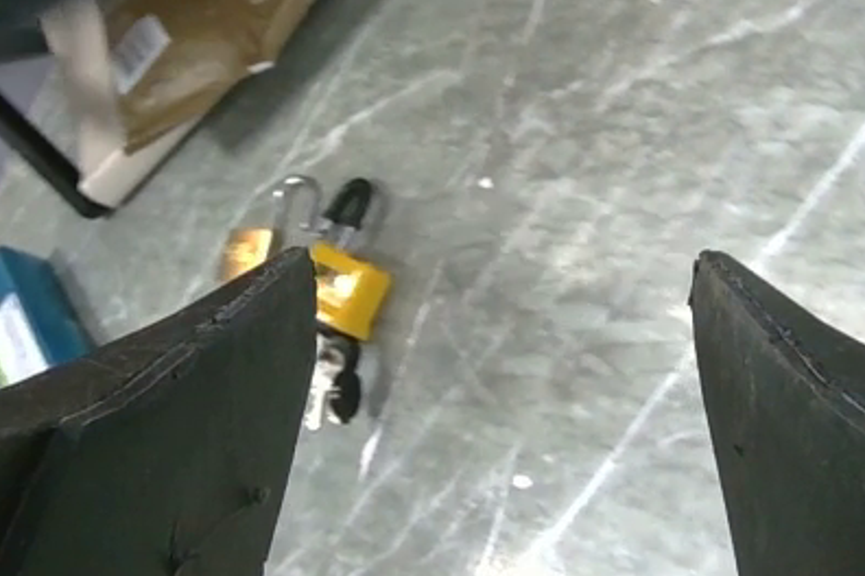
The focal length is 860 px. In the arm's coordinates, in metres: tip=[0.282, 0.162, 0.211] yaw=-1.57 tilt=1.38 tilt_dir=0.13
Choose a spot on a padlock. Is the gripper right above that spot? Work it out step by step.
Padlock: pixel (346, 291)
Where the gripper would land: (839, 433)
Offset right in the picture ≈ -0.216 m
Offset up in the picture ≈ 0.080 m
Picture right, in the arm's axes = (cos(yaw), sin(yaw)) = (cos(-1.57), sin(-1.57)) = (0.001, -1.000)
Picture up, in the arm's axes = (-sin(yaw), cos(yaw)) = (1.000, 0.001)
Move = offset right × picture right + offset up × picture up = -0.216 × (0.001, -1.000) + 0.080 × (1.000, 0.001) = (0.080, 0.216) m
Target = tip + move = (0.282, 0.162) + (0.080, 0.216) = (0.362, 0.378) m
Length of the move = √(0.080² + 0.216²) = 0.230 m
Lined up (within 0.02 m)? 0.230 ≥ 0.02, so no
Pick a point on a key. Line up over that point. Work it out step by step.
Key: pixel (337, 391)
Where the gripper would land: (839, 433)
Offset right in the picture ≈ -0.224 m
Offset up in the picture ≈ 0.034 m
Picture right, in the arm's axes = (cos(yaw), sin(yaw)) = (cos(-1.57), sin(-1.57)) = (0.001, -1.000)
Picture up, in the arm's axes = (-sin(yaw), cos(yaw)) = (1.000, 0.001)
Move = offset right × picture right + offset up × picture up = -0.224 × (0.001, -1.000) + 0.034 × (1.000, 0.001) = (0.034, 0.224) m
Target = tip + move = (0.282, 0.162) + (0.034, 0.224) = (0.316, 0.386) m
Length of the move = √(0.034² + 0.224²) = 0.227 m
Lined up before moving (within 0.02 m)? 0.227 ≥ 0.02, so no
